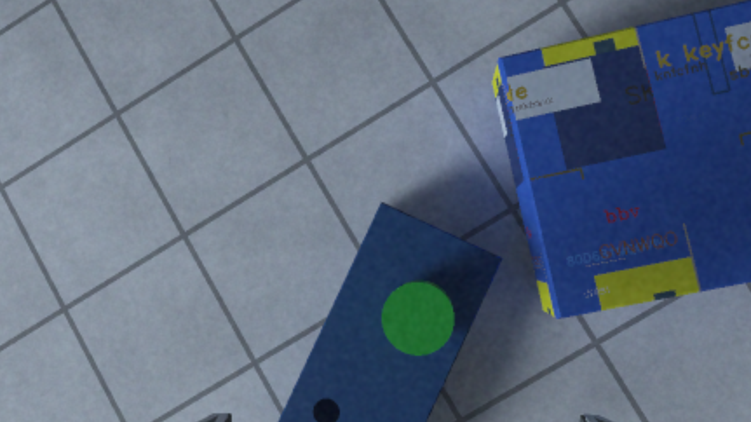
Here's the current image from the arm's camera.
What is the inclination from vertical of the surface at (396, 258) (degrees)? 90°.
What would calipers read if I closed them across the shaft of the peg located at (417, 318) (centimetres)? 2.0 centimeters.
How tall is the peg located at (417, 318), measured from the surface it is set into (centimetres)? 1.5 centimeters.
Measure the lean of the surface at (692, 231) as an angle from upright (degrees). 90°.
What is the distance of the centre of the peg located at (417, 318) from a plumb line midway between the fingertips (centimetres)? 2.4 centimeters.
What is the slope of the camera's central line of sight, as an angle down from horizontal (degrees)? 83°.
